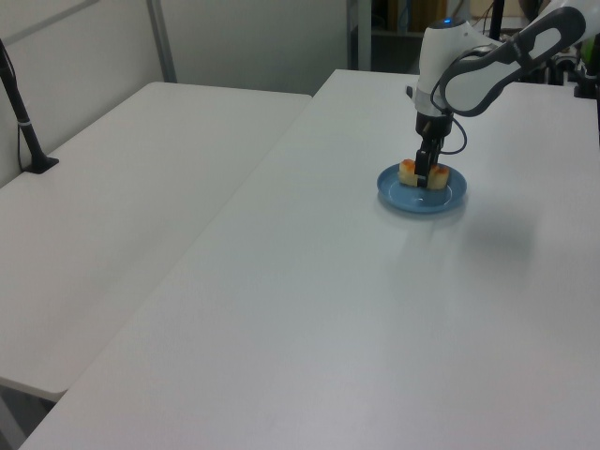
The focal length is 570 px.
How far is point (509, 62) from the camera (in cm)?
94.2
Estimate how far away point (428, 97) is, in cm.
113.1
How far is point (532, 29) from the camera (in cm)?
90.9
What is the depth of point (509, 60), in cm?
94.1
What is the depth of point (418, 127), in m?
1.199
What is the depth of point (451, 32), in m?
1.049
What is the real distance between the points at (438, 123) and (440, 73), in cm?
11.1
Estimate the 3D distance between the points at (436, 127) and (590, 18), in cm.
35.8
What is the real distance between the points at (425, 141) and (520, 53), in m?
0.305
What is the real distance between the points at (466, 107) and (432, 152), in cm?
21.5
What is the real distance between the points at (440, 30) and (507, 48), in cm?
15.9
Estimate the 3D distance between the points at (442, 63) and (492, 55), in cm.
13.9
